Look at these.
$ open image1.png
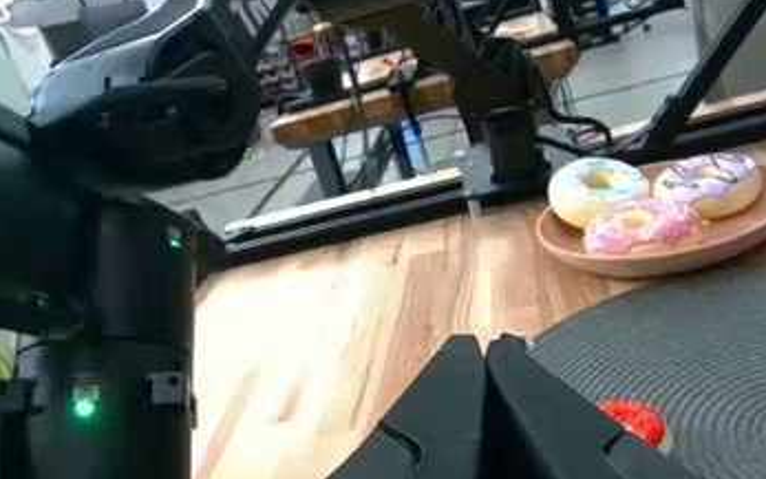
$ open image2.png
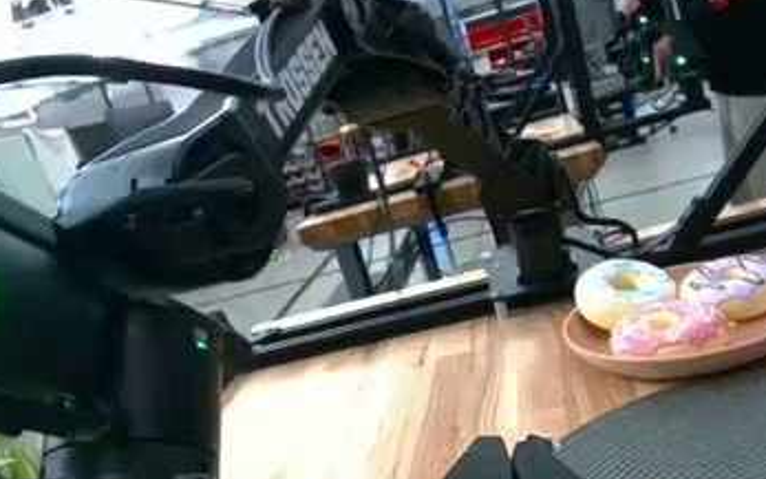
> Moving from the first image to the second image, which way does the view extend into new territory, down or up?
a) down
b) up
b)
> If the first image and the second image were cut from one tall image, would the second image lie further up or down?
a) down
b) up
b)
